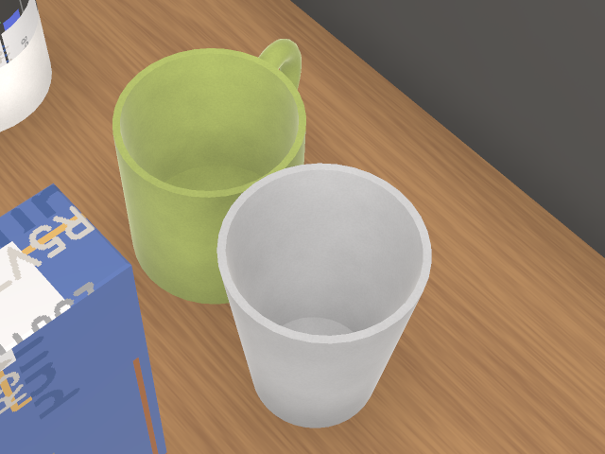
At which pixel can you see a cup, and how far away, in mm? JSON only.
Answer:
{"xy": [321, 282], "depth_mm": 444}

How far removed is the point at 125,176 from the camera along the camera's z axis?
424 mm

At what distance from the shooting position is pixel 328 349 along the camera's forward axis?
359 mm

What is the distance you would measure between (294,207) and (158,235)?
63 mm

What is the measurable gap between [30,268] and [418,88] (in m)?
0.302

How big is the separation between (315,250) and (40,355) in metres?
0.180

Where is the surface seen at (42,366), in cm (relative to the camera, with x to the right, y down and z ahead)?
(-6.5, 3.5, 26.8)

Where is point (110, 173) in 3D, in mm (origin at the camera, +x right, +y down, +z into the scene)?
(-91, -25, 508)

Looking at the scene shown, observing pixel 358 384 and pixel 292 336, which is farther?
pixel 358 384

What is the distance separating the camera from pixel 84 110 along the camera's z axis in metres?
0.529

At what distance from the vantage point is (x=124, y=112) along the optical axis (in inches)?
16.96

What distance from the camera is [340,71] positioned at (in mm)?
549

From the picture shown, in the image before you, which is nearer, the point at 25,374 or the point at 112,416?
the point at 25,374

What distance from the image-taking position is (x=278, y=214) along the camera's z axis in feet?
1.333

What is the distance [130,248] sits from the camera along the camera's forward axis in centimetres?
48.4

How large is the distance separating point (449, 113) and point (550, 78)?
0.078m

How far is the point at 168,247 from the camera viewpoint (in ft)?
1.440

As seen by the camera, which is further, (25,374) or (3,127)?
(3,127)
